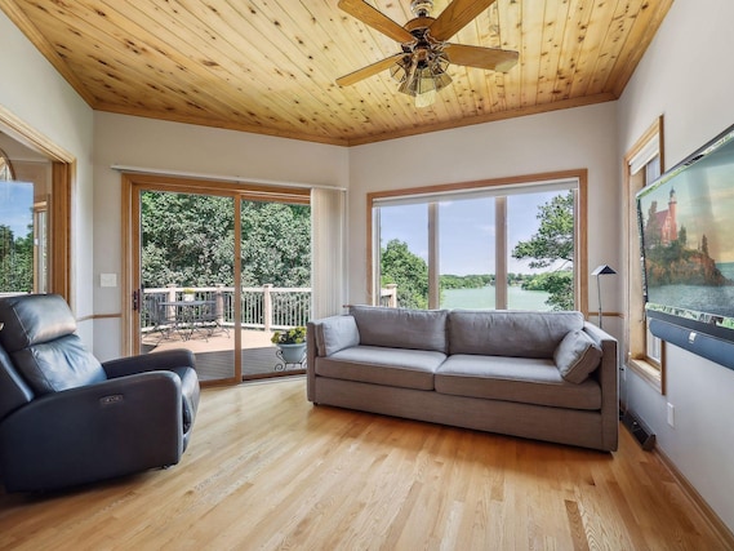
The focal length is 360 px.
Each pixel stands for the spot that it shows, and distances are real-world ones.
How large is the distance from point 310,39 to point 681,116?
2247mm

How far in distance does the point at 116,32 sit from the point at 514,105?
10.3 ft

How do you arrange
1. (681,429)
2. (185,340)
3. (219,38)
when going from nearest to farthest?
(681,429) → (219,38) → (185,340)

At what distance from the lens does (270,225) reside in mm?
4077

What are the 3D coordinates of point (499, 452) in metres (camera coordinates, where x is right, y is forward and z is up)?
(0.87, 2.35, -1.15)

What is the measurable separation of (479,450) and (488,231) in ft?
6.89

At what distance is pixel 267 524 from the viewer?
1685mm

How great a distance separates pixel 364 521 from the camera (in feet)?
5.57

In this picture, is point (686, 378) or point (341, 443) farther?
point (341, 443)

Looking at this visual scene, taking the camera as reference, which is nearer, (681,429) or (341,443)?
(681,429)

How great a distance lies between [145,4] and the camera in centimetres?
209

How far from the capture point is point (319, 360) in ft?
10.4

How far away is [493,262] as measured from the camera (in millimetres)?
3619

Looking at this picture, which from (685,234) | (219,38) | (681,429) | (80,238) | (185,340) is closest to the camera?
(685,234)

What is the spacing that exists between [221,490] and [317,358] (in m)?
1.35

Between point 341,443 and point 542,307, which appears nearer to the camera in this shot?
point 341,443

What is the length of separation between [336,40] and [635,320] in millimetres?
3014

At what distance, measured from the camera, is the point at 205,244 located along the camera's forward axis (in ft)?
12.4

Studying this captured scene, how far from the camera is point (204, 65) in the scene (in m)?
2.72

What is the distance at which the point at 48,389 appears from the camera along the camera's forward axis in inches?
75.1

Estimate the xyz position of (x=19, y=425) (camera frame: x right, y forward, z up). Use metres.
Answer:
(-1.65, 1.74, -0.71)

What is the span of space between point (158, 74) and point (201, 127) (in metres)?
0.79

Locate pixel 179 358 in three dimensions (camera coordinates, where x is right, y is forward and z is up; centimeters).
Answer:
(-133, 261, -59)
